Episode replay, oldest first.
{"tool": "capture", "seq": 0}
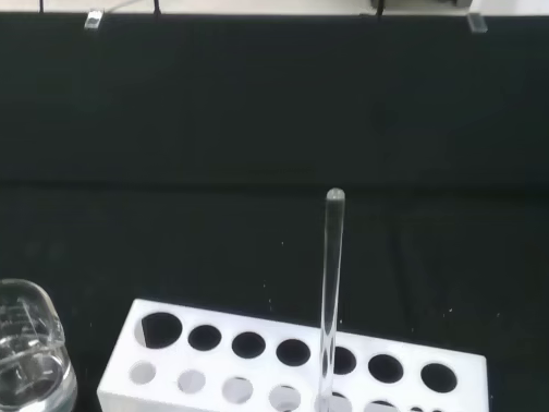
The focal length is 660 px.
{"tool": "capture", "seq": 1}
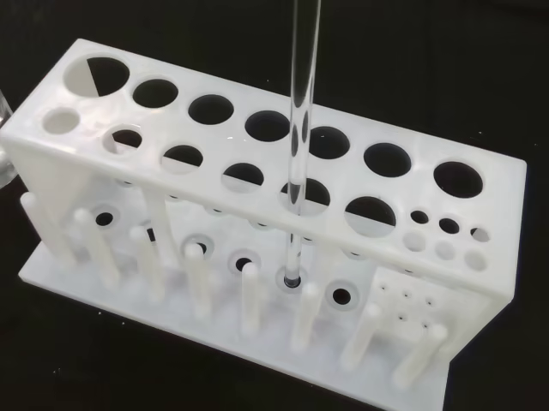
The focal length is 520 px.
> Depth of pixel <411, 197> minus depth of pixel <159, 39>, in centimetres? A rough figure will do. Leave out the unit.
-18
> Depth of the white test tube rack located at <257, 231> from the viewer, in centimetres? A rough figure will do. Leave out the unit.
31
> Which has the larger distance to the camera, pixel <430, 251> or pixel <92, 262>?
pixel <92, 262>
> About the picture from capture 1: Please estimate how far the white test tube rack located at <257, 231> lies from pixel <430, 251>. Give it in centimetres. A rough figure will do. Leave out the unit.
12
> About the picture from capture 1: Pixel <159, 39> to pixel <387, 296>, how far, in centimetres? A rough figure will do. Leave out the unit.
26
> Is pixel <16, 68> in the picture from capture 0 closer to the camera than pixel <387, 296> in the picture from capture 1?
no
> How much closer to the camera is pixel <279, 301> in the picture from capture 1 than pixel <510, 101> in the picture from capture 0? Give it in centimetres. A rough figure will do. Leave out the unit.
47
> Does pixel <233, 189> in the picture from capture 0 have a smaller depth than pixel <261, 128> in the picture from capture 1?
no
